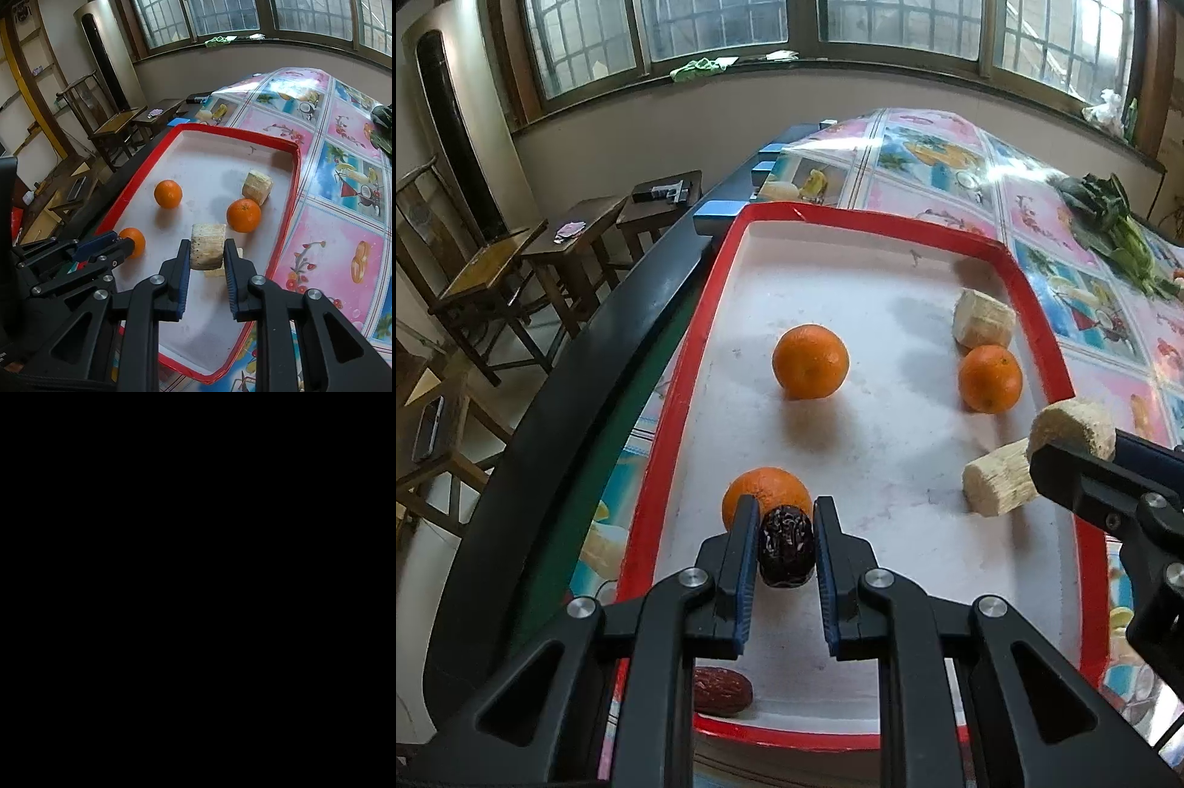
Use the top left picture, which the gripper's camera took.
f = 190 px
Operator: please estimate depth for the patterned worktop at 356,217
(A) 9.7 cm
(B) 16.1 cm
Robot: B
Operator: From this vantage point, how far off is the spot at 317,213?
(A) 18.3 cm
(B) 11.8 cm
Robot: A
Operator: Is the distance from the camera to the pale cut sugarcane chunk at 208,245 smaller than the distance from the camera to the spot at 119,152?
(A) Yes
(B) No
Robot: A
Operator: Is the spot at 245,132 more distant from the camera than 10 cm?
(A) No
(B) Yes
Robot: B
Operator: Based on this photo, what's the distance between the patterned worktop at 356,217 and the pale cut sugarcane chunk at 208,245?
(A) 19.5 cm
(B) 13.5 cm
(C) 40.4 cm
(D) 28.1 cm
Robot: A
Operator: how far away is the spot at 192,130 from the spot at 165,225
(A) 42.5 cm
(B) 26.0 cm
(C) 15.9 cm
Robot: C
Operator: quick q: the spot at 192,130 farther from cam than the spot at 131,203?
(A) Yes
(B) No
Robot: A
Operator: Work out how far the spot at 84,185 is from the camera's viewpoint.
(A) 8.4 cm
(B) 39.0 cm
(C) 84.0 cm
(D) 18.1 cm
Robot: C
